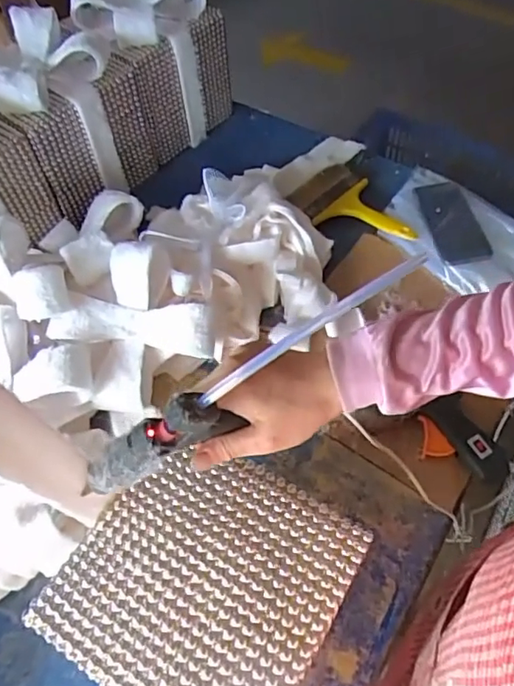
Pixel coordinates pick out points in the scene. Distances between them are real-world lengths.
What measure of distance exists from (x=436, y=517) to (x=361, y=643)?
6.28 inches

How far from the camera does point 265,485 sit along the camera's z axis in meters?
0.474

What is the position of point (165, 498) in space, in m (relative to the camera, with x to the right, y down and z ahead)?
(-0.077, 0.131, 0.473)

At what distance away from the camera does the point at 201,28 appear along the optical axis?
905 mm

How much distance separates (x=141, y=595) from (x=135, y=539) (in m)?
0.043

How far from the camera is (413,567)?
2.024ft

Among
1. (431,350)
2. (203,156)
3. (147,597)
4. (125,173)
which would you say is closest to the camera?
(431,350)

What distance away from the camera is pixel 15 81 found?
736mm

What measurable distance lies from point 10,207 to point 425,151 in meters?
1.136

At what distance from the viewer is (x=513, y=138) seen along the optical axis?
2072 mm

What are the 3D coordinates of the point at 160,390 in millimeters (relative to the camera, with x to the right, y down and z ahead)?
(-130, 64, 748)

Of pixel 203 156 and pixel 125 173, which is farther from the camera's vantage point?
pixel 203 156

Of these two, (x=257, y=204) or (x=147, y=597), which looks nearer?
(x=147, y=597)

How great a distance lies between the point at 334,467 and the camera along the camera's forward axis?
67.7 cm

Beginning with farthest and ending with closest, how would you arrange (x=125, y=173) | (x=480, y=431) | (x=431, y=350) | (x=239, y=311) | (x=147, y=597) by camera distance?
(x=125, y=173) → (x=239, y=311) → (x=480, y=431) → (x=147, y=597) → (x=431, y=350)

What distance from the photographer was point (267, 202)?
80.1 centimetres

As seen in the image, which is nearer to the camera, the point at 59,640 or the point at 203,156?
the point at 59,640

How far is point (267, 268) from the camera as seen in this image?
792mm

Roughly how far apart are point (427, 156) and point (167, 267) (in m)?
1.057

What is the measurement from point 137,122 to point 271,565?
0.729 meters

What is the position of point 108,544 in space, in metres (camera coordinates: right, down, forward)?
(-0.120, 0.163, 0.456)

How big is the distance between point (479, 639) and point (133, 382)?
46.3 centimetres

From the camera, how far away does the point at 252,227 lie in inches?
31.20
